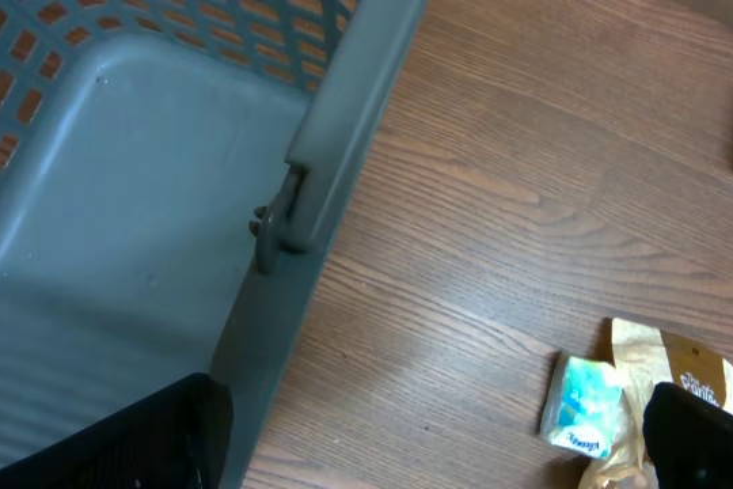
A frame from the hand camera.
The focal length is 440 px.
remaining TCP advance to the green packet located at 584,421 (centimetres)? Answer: 18.1 centimetres.
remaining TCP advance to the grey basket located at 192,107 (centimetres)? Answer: 32.1 centimetres.
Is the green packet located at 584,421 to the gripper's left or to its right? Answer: Right.
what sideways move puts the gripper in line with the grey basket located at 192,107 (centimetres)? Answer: Left: 20.9 centimetres.
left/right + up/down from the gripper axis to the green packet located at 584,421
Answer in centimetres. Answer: Right: 12.0 centimetres, down: 20.6 centimetres.
